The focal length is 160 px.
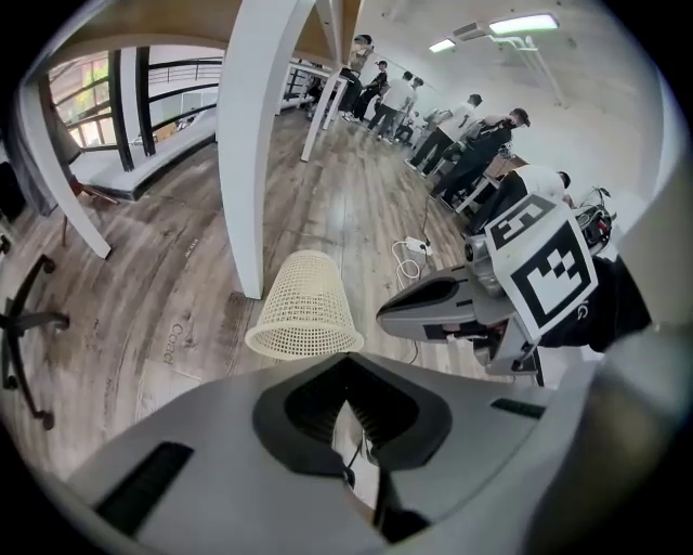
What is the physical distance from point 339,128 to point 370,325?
3.056m

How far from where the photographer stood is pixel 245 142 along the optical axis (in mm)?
135

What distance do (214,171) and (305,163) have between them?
2.117 feet

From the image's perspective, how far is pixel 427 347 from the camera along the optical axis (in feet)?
2.220

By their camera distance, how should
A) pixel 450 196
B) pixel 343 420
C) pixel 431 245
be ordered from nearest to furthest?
1. pixel 343 420
2. pixel 431 245
3. pixel 450 196

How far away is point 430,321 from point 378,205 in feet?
3.857

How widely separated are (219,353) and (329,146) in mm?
1926

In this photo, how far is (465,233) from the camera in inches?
66.38

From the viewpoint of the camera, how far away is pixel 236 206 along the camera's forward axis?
206 millimetres

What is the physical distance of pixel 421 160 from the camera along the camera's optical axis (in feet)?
7.954

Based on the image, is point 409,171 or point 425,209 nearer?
point 425,209

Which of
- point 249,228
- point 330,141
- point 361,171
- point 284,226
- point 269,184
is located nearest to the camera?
point 249,228

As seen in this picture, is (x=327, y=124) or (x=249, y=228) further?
(x=327, y=124)

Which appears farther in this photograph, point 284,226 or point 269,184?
point 269,184

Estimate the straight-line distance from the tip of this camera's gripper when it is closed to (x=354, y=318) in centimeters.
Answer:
51.8

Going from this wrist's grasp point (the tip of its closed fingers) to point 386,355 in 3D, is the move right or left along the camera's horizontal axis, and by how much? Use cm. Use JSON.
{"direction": "right", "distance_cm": 14.7}

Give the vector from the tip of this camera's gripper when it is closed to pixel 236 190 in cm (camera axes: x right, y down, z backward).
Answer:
(-15.7, -16.8, -7.4)

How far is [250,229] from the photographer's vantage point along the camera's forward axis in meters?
0.245

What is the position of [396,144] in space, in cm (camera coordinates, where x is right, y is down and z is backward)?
(128.0, -324.9, -337.9)

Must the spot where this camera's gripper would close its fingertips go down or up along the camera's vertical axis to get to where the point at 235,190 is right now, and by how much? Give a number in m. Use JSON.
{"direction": "up", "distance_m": 0.168}

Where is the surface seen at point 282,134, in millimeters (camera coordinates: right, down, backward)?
(-622, -1351, -1243)

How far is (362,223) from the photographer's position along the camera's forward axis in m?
0.941

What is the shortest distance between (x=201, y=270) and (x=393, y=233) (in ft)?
3.359

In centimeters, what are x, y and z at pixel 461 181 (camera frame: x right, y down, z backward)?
(154.4, -122.8, -173.3)

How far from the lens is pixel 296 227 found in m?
0.723

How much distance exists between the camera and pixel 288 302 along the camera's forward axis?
32.6cm

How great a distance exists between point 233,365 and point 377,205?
1219mm
